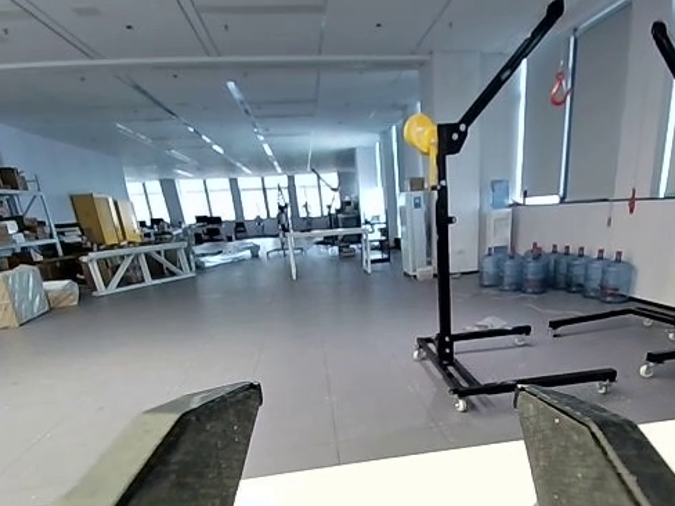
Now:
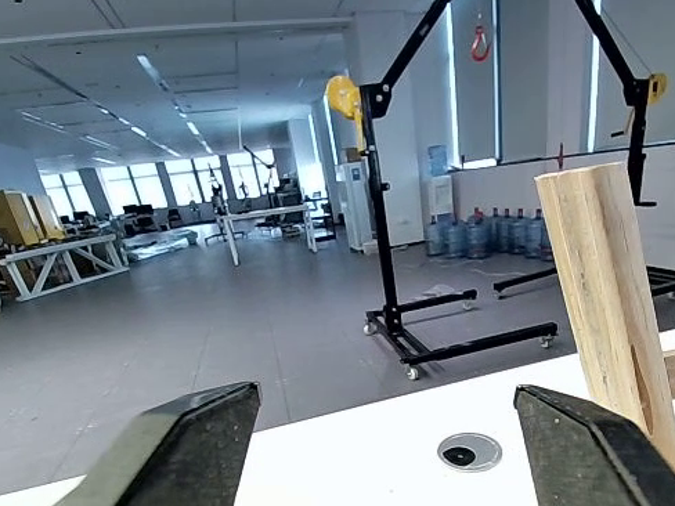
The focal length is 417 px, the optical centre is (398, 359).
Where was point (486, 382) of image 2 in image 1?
hidden
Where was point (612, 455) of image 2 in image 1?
on the gripper
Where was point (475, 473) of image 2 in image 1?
out of view
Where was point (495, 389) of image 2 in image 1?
hidden
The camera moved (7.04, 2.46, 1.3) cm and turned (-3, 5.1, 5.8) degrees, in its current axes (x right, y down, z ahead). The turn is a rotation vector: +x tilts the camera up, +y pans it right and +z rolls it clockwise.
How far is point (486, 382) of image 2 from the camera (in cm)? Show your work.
Same point in image 1: hidden, so can't triangulate
Estimated depth ≈ 50.1 cm
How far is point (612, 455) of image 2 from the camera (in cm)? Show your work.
Same point in image 1: it moves with the camera, so can't triangulate
Estimated depth ≈ 6.3 cm
